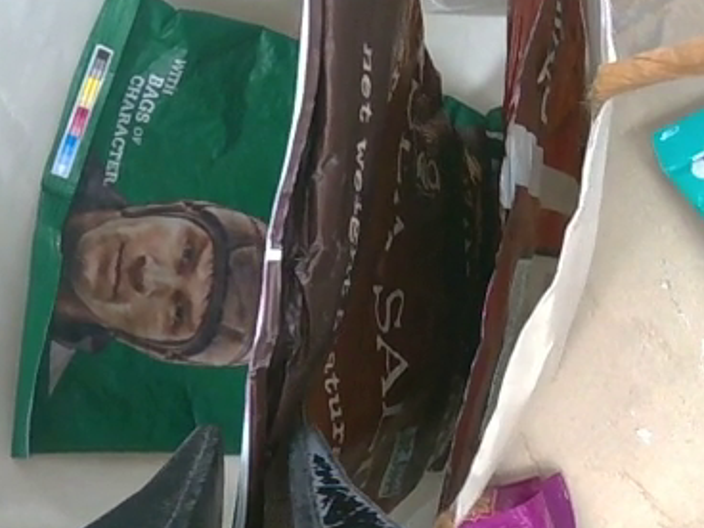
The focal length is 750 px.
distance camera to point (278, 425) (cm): 11.8
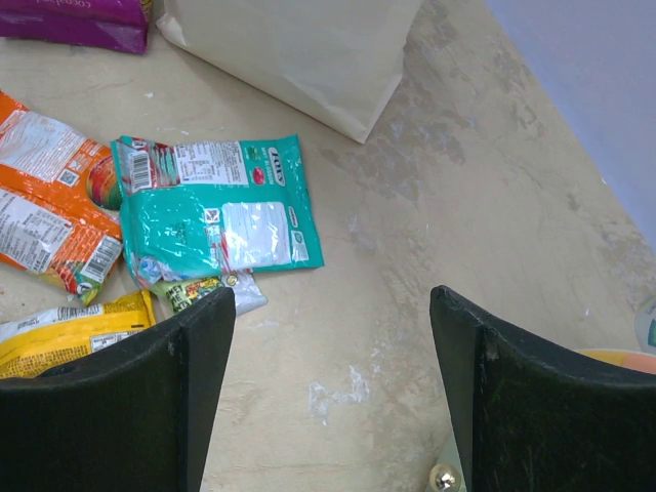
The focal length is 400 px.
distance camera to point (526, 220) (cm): 47.0
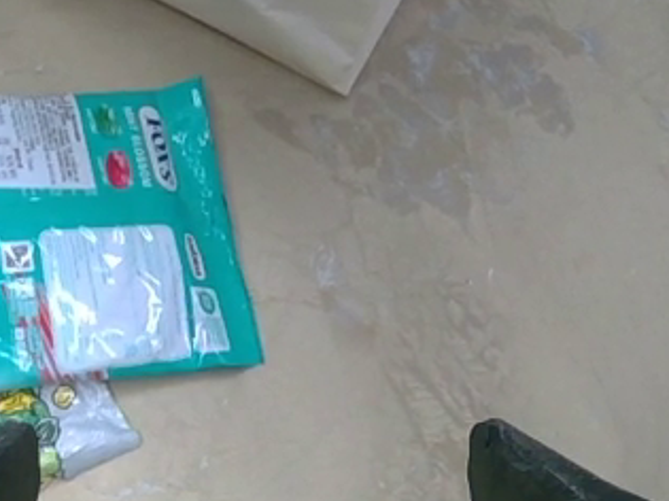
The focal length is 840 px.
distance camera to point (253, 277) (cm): 38.5
